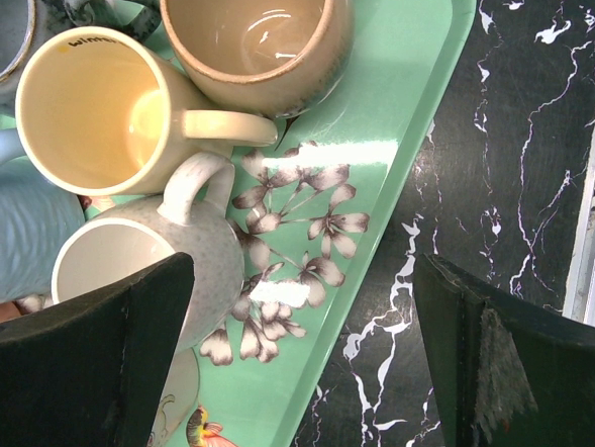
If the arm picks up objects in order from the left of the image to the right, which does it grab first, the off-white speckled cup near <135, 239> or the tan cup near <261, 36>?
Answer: the off-white speckled cup
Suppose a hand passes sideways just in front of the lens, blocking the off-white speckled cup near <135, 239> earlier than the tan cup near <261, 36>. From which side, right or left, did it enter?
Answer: left
